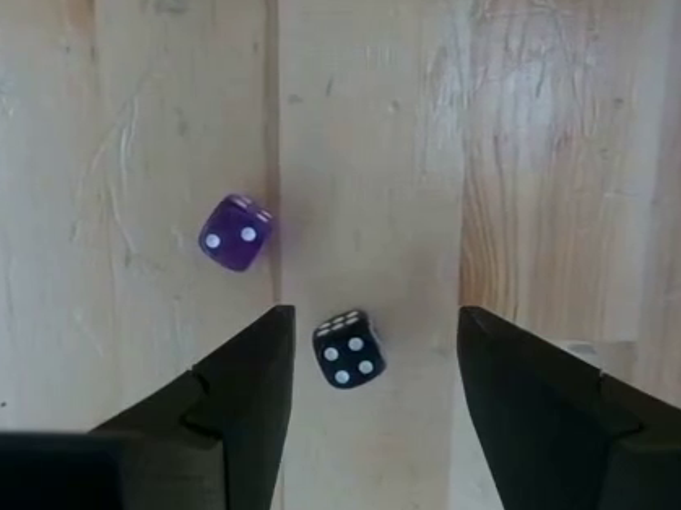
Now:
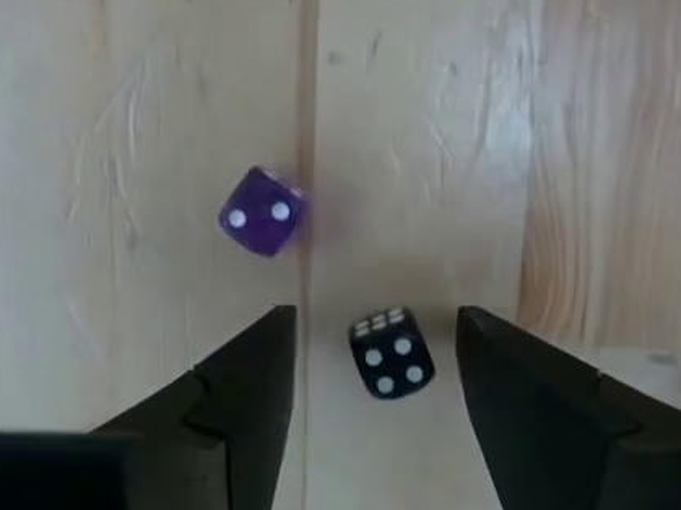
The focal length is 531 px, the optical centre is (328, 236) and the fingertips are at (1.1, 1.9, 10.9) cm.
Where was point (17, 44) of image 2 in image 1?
[21, 93]
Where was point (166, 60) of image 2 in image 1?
[151, 104]
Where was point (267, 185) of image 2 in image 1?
[237, 213]
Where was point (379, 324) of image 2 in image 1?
[337, 325]
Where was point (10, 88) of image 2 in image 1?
[18, 130]
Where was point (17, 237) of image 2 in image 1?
[29, 258]
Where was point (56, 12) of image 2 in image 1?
[54, 65]
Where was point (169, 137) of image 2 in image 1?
[156, 169]
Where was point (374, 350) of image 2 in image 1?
[332, 347]
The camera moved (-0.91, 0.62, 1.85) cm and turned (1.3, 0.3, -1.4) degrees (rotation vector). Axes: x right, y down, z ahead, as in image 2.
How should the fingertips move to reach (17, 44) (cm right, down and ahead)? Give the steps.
Match in image 1: (21, 93)
Lens distortion: small
Without the rotation = (21, 93) rotated by (-1.3, -0.3, 1.4) degrees = (23, 98)
Shift in y = 98 - 44 = 54 px
Pixels from centre = 98 - 236 = -138 px
Depth = (focal length × move down - pixels from centre × move ahead) / shift = (531 × 0.62 - (-138) × 1.85) / 54 = (329.22 - (-255.3)) / 54 = 584.52 / 54 = 10.8 cm
Right of the camera = (x - centre x) × depth / focal length = (17 - 328) × 10.8 / 531 = -6.3 cm
Down from the camera = (y - centre y) × depth / focal length = (44 - 236) × 10.8 / 531 = -3.9 cm
Offset = (right, down, depth) - fingertips = (-6.3, -3.9, 10.8) - (1.1, 1.9, 10.9) = (-7.4, -5.8, -0.1) cm
Between the fingers? no
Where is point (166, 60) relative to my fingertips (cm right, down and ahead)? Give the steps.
Match in image 1: (151, 104)
Lens distortion: small
Without the rotation = (151, 104) rotated by (-1.3, -0.3, 1.4) degrees = (152, 112)
Shift in y = 112 - 60 = 52 px
Pixels from centre = 112 - 236 = -124 px
Depth = (focal length × move down - pixels from centre × move ahead) / shift = (531 × 0.62 - (-124) × 1.85) / 52 = (329.22 - (-229.4)) / 52 = 558.62 / 52 = 10.7 cm
Right of the camera = (x - centre x) × depth / focal length = (166 - 328) × 10.7 / 531 = -3.3 cm
Down from the camera = (y - centre y) × depth / focal length = (60 - 236) × 10.7 / 531 = -3.5 cm
Offset = (right, down, depth) - fingertips = (-3.3, -3.5, 10.7) - (1.1, 1.9, 10.9) = (-4.4, -5.4, -0.2) cm
Between the fingers? no
